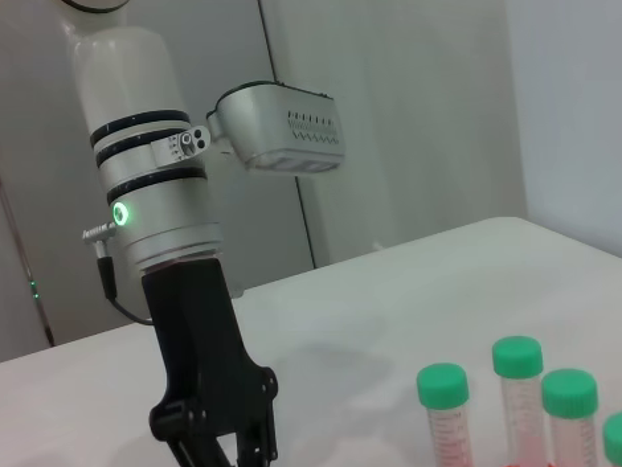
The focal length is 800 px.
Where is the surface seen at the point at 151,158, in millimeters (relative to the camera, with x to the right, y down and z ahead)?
(-81, -38, 408)

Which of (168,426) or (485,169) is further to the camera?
(485,169)

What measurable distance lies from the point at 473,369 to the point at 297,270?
115.0 centimetres

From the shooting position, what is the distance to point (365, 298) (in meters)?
0.744

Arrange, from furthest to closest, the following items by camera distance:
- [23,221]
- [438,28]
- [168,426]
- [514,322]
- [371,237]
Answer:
[23,221] → [371,237] → [438,28] → [514,322] → [168,426]

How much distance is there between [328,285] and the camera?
0.790 m

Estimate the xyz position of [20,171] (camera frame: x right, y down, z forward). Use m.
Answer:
(-0.605, -0.131, 1.702)

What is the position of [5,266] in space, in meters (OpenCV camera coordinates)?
(-0.703, 0.075, 1.895)

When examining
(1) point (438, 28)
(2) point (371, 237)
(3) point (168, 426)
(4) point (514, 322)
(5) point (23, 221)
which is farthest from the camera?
(5) point (23, 221)

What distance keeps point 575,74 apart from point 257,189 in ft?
3.362

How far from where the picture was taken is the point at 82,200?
169.6 cm

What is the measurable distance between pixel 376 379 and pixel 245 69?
108.0cm

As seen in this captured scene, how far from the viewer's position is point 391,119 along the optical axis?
127.8 centimetres

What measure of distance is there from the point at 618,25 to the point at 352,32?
0.717 m

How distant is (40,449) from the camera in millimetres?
601

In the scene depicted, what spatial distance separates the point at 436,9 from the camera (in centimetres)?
107.6

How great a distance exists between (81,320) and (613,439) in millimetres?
1682

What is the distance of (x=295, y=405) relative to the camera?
1.940 ft

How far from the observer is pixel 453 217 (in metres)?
1.206

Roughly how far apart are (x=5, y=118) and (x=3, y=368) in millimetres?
1042

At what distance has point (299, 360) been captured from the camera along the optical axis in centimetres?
65.3

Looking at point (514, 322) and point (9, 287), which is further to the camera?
point (9, 287)

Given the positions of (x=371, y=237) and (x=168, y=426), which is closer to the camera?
(x=168, y=426)
